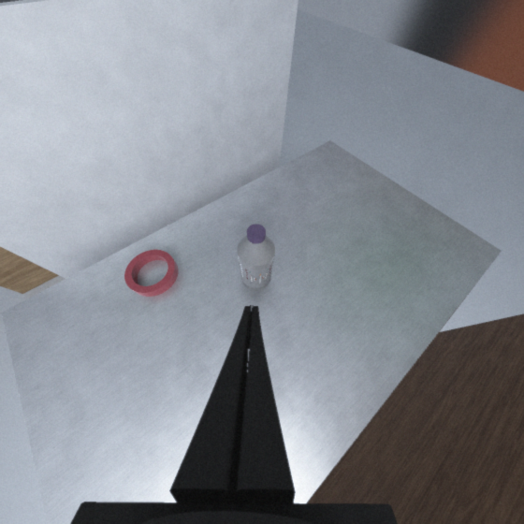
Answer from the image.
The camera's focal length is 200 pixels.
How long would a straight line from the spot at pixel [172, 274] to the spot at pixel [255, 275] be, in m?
Around 0.190 m
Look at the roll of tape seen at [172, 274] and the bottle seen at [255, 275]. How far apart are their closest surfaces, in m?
Around 0.145 m
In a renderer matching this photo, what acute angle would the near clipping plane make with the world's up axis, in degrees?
Around 62 degrees
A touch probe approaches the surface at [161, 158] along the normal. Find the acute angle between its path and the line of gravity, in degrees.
Around 90 degrees
